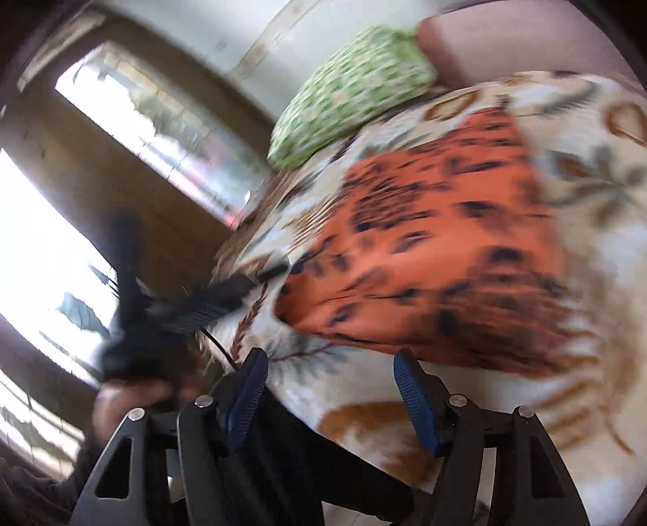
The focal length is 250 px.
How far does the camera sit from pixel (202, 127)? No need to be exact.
86 centimeters

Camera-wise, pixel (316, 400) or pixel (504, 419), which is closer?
Pixel (504, 419)

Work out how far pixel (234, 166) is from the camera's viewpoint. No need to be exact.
101 centimeters

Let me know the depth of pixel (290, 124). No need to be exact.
56 centimeters

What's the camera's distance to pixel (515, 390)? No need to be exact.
9 centimeters

